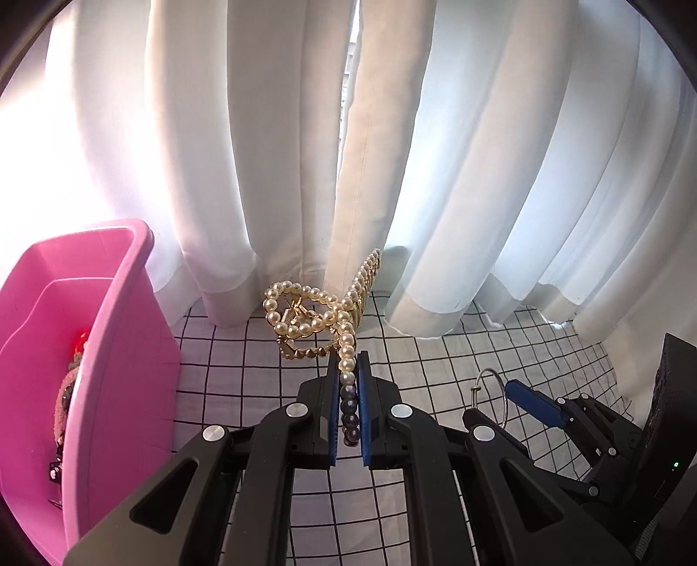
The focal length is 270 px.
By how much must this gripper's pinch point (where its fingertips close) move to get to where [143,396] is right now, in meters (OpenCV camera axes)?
(-0.169, 0.053, 0.033)

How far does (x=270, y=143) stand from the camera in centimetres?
21.5

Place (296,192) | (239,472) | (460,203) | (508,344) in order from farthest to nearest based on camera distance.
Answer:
(508,344) > (296,192) > (460,203) > (239,472)

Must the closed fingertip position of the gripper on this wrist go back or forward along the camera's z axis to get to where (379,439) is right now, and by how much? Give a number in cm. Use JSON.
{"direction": "back", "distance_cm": 5.7}

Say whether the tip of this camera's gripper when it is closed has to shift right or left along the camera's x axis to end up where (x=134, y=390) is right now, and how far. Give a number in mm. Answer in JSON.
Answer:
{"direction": "left", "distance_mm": 163}

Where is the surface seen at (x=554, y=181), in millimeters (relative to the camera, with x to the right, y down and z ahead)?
(271, -144, 250)

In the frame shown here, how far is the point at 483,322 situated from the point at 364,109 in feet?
1.257

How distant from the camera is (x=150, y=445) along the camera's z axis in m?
0.154

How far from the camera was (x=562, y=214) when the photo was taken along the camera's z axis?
0.263m

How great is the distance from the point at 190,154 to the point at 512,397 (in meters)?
0.334

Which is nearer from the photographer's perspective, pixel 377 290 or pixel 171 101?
pixel 171 101

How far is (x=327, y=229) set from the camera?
0.298 meters

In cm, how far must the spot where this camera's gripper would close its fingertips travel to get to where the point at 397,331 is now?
26.2

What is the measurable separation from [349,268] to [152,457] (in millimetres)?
278

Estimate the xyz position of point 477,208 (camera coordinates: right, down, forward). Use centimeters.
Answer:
(12.6, -8.0, 22.8)

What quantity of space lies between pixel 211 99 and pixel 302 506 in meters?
0.389

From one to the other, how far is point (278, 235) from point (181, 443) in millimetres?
266

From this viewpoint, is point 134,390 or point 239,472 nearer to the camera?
point 239,472

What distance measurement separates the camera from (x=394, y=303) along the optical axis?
1.194ft

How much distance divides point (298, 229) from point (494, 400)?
1.146 ft

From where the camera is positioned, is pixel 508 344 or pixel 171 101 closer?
pixel 171 101

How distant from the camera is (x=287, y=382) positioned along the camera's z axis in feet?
0.996

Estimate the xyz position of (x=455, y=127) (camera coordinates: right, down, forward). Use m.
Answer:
(0.109, -0.163, 0.215)

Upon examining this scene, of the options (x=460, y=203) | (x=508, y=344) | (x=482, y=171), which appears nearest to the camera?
(x=482, y=171)

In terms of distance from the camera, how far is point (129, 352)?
0.148m

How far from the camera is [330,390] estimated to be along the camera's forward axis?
96 mm

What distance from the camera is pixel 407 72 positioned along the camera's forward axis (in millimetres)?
148
